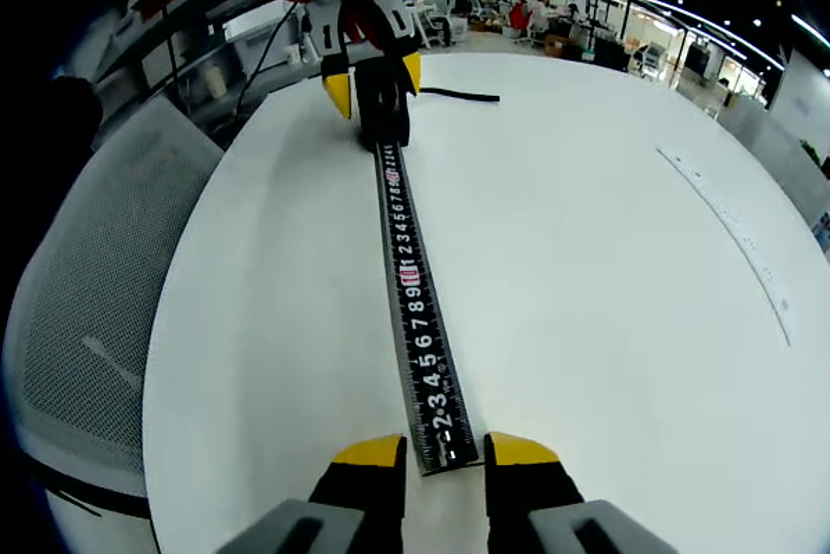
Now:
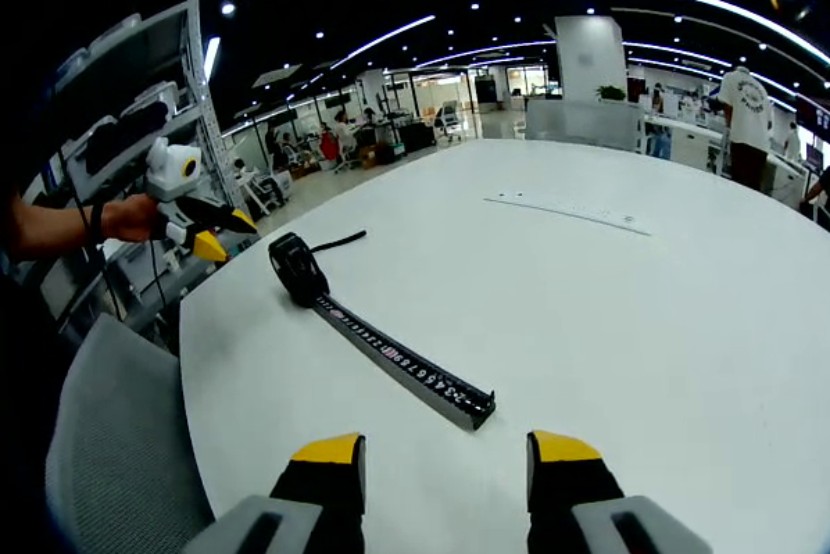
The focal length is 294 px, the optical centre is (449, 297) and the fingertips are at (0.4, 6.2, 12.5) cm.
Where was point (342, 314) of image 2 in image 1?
[397, 180]
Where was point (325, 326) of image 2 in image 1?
[372, 183]
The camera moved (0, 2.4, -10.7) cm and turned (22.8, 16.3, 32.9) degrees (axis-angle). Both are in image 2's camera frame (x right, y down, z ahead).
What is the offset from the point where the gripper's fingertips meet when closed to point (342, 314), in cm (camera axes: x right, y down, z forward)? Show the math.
Same point in image 1: (397, 180)
Lens distortion: small
With the camera's turn undone = (397, 180) rotated by (-22.8, -16.3, -32.9) degrees = (285, 365)
Parallax in x = 285 − 342 = -57 px
Pixels from centre = 285 − 449 = -164 px
Depth = (focal length × move right − pixels from centre × move ahead) ÷ parallax = (294 × 0 − (-164) × (-10.7)) ÷ (-57) = (0 − 1754.8) ÷ (-57) = -1754.8 ÷ (-57) = 30.8 cm
Right of the camera ≈ -11.8 cm
Down from the camera ≈ 1.8 cm
Offset = (right, down, depth) − fingertips = (-11.8, 1.8, 30.8) − (0.4, 6.2, 12.5) = (-12.2, -4.4, 18.3) cm
Between the fingers? no
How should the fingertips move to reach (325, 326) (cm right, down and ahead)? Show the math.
Same point in image 1: (372, 183)
Lens distortion: small
With the camera's turn undone = (372, 183) rotated by (-22.8, -16.3, -32.9) degrees = (258, 383)
Parallax in x = 258 − 325 = -67 px
Pixels from centre = 258 − 449 = -191 px
Depth = (focal length × move right − pixels from centre × move ahead) ÷ parallax = (294 × 0 − (-191) × (-10.7)) ÷ (-67) = (0 − 2043.7) ÷ (-67) = -2043.7 ÷ (-67) = 30.5 cm
Right of the camera ≈ -13.8 cm
Down from the camera ≈ 3.2 cm
Offset = (right, down, depth) − fingertips = (-13.8, 3.2, 30.5) − (0.4, 6.2, 12.5) = (-14.2, -3.0, 18.0) cm
Between the fingers? no
